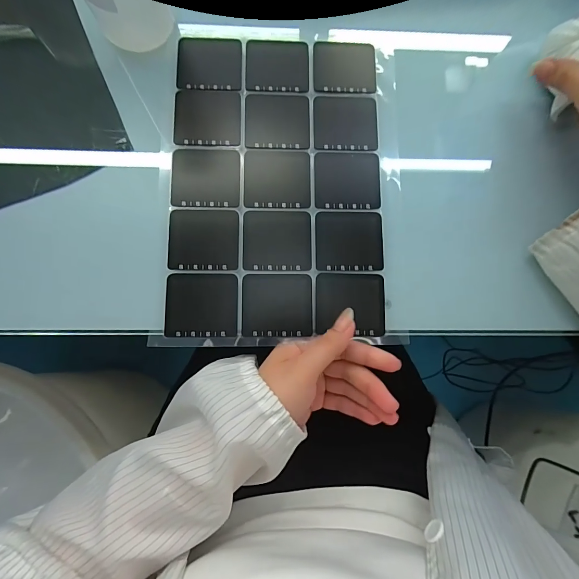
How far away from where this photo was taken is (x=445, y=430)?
375 millimetres

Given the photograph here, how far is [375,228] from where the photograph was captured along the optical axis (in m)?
0.27

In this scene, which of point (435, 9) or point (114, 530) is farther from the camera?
point (435, 9)

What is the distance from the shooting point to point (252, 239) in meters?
0.26

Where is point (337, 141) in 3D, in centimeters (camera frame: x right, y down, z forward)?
(4.1, -12.8, 27.8)

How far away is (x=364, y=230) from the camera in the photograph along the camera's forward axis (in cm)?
26.8

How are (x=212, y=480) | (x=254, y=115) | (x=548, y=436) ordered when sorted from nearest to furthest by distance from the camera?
(x=212, y=480) < (x=254, y=115) < (x=548, y=436)

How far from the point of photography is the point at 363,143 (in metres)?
0.28

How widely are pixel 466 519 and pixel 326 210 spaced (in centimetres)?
27.5

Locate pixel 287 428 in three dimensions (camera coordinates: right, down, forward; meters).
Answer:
(-0.002, 0.093, 0.214)

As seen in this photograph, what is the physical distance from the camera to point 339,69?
28.6 centimetres

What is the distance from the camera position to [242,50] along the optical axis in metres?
0.29

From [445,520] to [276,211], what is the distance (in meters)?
0.28

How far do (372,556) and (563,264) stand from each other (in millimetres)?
257

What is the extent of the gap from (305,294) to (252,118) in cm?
15.9

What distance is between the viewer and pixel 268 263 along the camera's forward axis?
261 mm

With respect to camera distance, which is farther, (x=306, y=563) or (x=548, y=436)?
(x=548, y=436)

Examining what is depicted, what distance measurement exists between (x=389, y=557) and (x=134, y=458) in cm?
19.3

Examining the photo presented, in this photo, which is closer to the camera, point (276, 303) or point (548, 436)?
point (276, 303)

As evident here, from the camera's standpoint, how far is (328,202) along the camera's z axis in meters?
0.27

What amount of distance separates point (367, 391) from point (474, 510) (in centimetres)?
14.5

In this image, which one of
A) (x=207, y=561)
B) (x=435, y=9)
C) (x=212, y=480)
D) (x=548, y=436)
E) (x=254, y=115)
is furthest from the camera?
(x=548, y=436)

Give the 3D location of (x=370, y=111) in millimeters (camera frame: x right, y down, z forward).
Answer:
(72, -157, 283)
